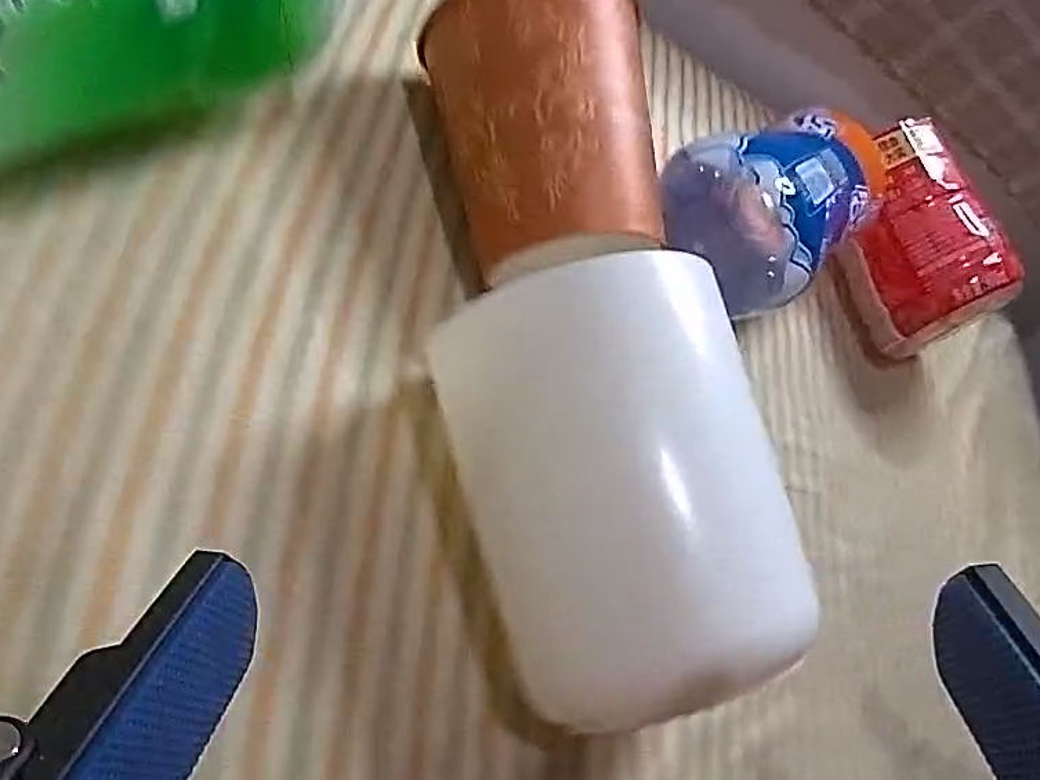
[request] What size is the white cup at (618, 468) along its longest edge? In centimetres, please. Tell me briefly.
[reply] I'd guess 9.8 cm.
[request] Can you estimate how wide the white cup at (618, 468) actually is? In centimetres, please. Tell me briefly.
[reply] Maybe 6.9 cm.
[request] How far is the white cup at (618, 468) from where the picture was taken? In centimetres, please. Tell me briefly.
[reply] Its depth is about 17.1 cm.
